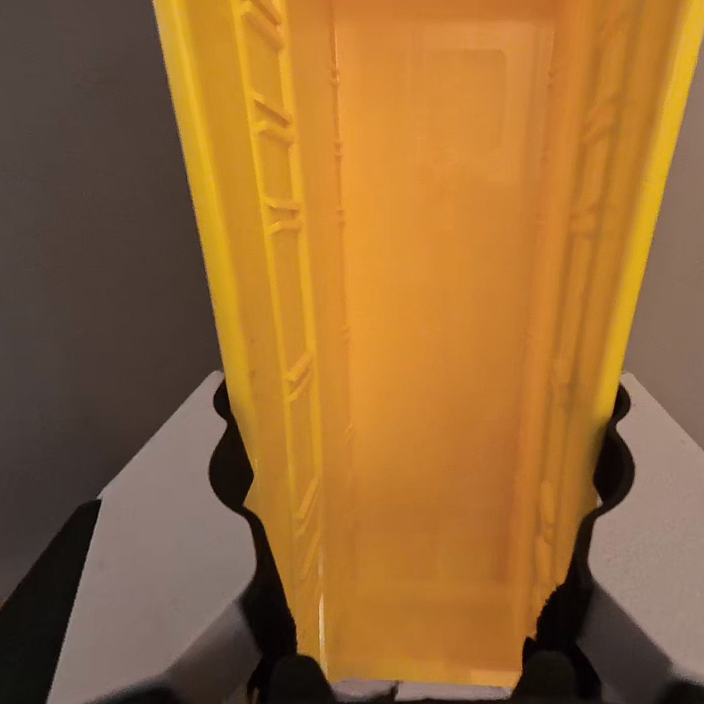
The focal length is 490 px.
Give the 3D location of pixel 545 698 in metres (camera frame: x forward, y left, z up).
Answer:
(0.050, -0.022, -0.040)

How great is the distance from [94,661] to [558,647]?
0.297 feet

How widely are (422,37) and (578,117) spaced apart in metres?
0.066

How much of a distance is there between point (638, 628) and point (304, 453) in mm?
119

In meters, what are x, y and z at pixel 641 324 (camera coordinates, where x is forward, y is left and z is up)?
(0.291, -0.187, 0.017)

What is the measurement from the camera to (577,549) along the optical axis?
2.67 inches

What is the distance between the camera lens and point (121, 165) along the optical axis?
14.74 inches

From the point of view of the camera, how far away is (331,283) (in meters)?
0.182

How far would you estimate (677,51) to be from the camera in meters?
0.084

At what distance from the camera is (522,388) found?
7.73 inches

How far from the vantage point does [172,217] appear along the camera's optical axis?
37.3 centimetres

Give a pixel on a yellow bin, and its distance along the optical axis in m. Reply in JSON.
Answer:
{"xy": [428, 258], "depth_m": 0.192}

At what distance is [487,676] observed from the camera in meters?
0.187

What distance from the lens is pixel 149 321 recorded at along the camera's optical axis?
0.403 meters
